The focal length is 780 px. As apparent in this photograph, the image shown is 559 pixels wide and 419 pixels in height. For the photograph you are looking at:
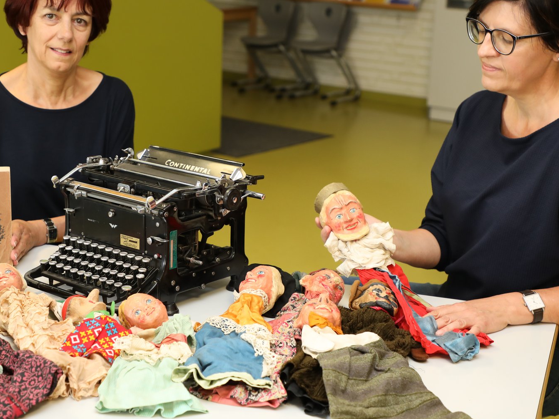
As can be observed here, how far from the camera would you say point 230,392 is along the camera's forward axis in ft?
4.60

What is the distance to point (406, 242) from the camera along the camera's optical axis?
7.00 feet

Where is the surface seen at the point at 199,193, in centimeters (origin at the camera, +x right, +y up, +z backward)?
(-19, 4, -184)

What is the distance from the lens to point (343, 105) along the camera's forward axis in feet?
27.6

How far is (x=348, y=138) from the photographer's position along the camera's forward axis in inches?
275

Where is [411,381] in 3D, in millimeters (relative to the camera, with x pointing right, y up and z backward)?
(237, -310, -1429)

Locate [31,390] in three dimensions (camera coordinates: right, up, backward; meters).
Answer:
(-0.43, -0.31, -1.33)

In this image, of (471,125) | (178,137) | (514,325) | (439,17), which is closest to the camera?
(514,325)

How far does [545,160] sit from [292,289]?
683 millimetres

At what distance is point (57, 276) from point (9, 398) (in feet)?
1.93

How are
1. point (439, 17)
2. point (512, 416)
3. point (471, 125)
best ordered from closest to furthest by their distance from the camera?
point (512, 416)
point (471, 125)
point (439, 17)

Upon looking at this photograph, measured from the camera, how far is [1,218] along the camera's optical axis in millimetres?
1960

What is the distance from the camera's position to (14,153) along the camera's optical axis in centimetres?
251

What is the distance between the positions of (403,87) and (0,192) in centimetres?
699

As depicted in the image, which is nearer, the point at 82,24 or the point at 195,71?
the point at 82,24

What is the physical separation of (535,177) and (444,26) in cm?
597

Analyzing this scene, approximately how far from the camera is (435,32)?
766 centimetres

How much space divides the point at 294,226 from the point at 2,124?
2481 millimetres

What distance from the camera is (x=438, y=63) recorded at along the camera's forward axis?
7711 millimetres

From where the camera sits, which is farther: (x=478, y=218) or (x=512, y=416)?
(x=478, y=218)

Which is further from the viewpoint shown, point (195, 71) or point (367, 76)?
point (367, 76)

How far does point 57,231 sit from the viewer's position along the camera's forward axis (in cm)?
223

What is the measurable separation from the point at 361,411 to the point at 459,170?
100 centimetres
